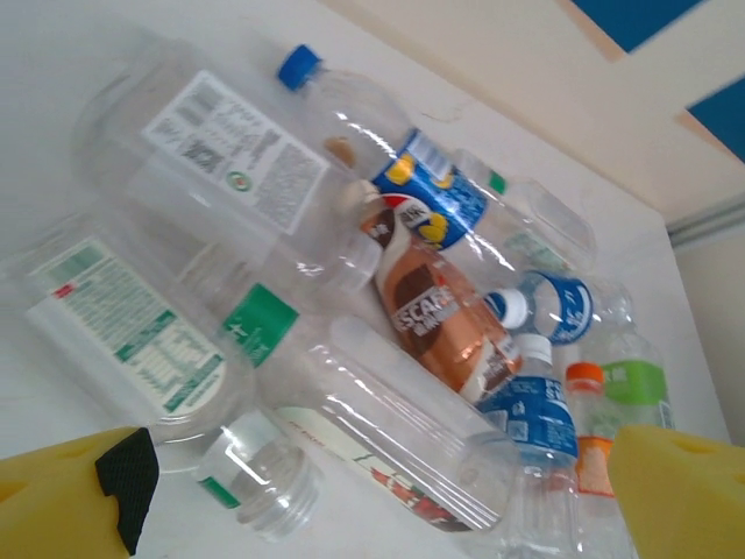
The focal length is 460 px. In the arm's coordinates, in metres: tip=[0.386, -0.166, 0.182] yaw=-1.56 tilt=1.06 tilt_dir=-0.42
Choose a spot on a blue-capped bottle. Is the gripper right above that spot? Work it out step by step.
Blue-capped bottle: at (361, 125)
Spot straight below the gripper: (192, 480)
Error right in the picture ≈ 0.072 m
Error up in the picture ≈ 0.229 m
Picture right, in the arm's axes = (cos(yaw), sin(yaw)) = (cos(-1.56), sin(-1.56)) = (0.011, -1.000)
Picture up, in the arm's axes = (-sin(yaw), cos(yaw)) = (1.000, 0.011)
Move = error right · picture right + error up · picture up = 0.072 · (0.011, -1.000) + 0.229 · (1.000, 0.011) = (0.230, -0.069) m
New position = tip + move = (0.386, -0.166) + (0.230, -0.069) = (0.616, -0.235) m
Length of the move = √(0.230² + (-0.069)²) = 0.240 m
Lined up (within 0.02 m)? 0.240 ≥ 0.02, so no
